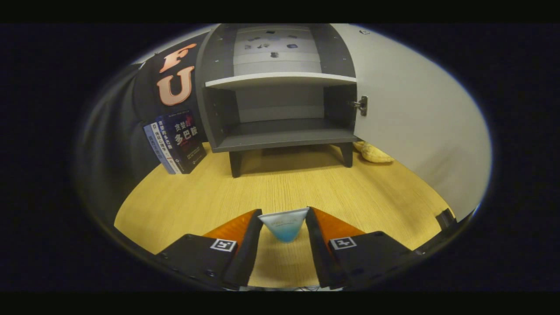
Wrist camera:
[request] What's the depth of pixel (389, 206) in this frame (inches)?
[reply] ~9.8 in
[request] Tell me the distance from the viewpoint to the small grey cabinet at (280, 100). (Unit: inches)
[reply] ~23.4 in
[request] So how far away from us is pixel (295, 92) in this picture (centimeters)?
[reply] ~57.2 cm
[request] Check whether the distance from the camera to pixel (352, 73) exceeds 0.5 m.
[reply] no
